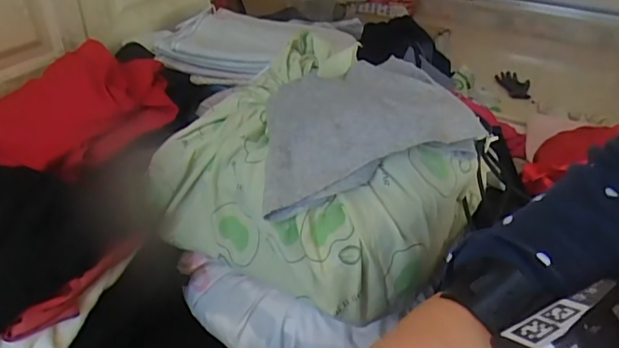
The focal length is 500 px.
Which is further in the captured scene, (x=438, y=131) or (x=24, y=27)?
(x=24, y=27)

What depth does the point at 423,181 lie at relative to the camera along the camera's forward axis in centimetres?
44.5

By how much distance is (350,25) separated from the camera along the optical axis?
1503 millimetres

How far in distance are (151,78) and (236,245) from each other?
0.43m

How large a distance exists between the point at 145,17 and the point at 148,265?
0.68 m

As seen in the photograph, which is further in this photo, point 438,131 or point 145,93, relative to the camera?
point 145,93

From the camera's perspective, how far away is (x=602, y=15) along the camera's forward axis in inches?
88.66

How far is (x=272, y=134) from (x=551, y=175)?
1.389 feet

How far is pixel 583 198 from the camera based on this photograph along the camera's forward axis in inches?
11.15

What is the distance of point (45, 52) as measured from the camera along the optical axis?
855 mm

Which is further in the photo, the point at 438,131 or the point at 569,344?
the point at 438,131

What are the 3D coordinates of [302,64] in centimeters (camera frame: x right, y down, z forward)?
(-0.7, -12.2, 55.7)

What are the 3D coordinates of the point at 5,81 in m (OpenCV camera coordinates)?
(-0.497, -0.151, 0.810)

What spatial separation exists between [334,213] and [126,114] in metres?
0.47

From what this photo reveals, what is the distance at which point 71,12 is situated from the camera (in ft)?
2.92

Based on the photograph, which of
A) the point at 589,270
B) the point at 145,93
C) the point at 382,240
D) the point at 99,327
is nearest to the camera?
the point at 589,270

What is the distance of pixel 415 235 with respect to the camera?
1.434 ft

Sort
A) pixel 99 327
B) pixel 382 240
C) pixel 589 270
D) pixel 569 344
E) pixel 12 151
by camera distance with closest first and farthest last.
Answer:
pixel 569 344, pixel 589 270, pixel 382 240, pixel 99 327, pixel 12 151

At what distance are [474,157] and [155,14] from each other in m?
0.84

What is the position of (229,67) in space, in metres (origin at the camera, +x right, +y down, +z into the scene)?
(-0.145, -0.193, 0.901)

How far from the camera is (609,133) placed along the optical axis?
0.71 meters

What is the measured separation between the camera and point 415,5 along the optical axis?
238.4cm

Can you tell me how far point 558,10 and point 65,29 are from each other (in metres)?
2.12
